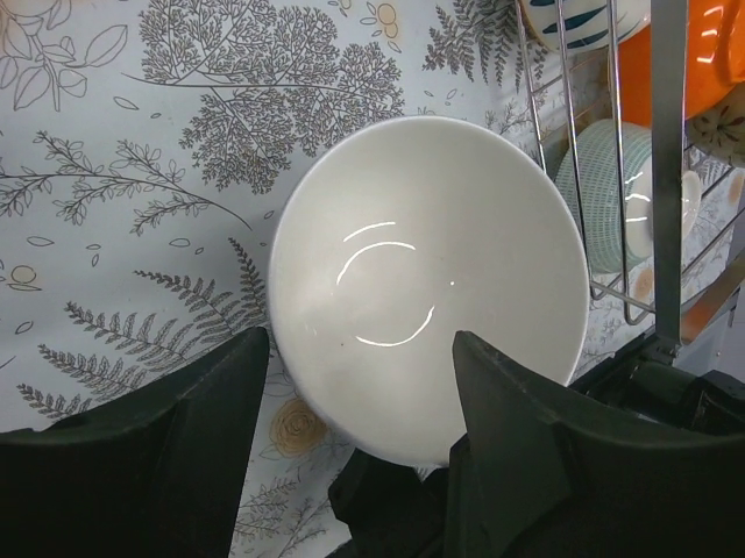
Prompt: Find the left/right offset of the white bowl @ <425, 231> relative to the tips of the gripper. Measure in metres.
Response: 0.027 m to the right

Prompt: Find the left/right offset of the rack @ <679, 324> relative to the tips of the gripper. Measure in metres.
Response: 0.182 m to the right

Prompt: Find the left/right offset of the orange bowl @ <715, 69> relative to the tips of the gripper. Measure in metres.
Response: 0.218 m to the right

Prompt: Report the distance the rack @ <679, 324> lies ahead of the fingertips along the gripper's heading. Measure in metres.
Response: 0.067 m

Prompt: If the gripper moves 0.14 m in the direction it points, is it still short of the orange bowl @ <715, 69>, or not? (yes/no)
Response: yes

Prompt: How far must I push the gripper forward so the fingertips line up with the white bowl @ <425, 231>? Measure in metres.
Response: 0.058 m

